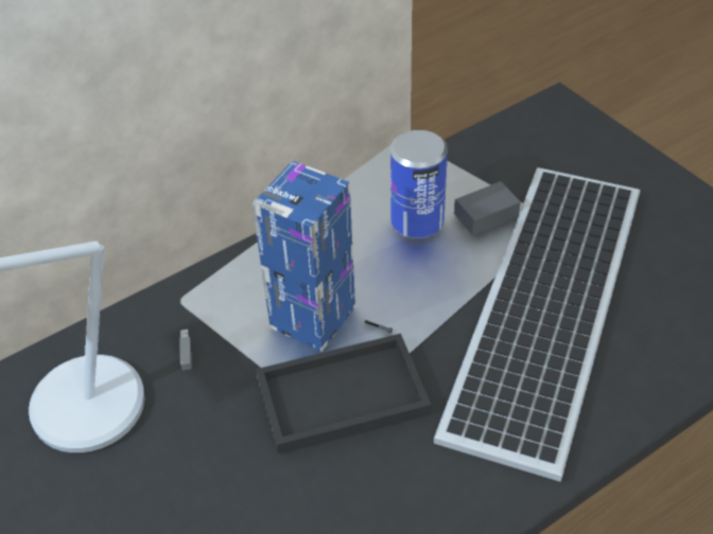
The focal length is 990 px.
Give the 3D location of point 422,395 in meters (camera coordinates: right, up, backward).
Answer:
(0.069, -0.134, -1.035)

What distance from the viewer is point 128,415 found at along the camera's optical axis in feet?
3.378

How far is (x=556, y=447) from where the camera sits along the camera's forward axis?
0.993 metres

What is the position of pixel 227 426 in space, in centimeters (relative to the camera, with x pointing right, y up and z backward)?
(-13.5, -16.7, -103.8)

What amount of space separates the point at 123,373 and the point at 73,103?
0.499 metres

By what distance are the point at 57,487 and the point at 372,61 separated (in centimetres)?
96.9

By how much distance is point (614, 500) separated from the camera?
75.68 inches

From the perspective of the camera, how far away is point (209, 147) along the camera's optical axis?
1.598 m

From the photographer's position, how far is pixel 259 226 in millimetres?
1001

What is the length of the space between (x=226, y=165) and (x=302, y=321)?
63.0 cm

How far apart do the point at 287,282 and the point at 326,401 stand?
132 mm

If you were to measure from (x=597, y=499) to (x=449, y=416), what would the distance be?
3.342 ft

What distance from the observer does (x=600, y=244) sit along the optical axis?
46.57 inches

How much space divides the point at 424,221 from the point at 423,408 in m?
0.257

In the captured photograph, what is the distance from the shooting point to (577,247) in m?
1.176

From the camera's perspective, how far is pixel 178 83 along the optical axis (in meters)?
1.482

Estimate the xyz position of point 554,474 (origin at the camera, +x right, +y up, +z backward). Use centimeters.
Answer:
(19.3, -20.3, -97.6)

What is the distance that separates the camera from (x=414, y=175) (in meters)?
1.134
